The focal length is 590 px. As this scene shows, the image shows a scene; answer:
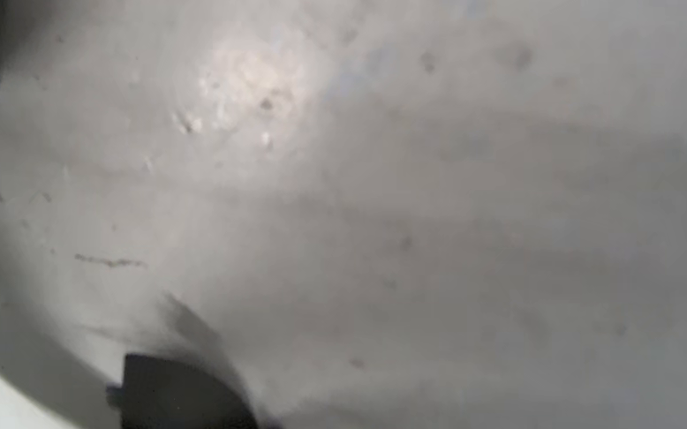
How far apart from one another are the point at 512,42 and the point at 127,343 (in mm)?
72

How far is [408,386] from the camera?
85 mm

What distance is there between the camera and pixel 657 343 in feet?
0.238

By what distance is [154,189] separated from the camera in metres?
0.078

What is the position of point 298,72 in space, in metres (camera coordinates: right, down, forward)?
(-0.005, -0.014, 0.063)

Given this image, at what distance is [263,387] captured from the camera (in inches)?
3.63

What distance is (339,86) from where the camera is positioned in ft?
0.206

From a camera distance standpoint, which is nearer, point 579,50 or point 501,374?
point 579,50

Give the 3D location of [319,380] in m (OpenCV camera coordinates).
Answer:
(-0.004, 0.021, 0.088)

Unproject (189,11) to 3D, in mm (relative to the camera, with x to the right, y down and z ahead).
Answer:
(-17, -21, 61)

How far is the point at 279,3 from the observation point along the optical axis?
5.9 cm

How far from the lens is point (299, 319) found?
83 mm

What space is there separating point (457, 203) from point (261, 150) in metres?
0.022

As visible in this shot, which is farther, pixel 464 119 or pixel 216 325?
pixel 216 325

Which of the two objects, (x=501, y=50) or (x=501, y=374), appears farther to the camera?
(x=501, y=374)

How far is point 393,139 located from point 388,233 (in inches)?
0.47

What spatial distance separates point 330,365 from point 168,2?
0.051 m

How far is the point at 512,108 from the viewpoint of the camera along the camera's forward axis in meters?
0.061

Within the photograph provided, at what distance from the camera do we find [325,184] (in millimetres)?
71

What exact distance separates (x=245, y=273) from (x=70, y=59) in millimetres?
35
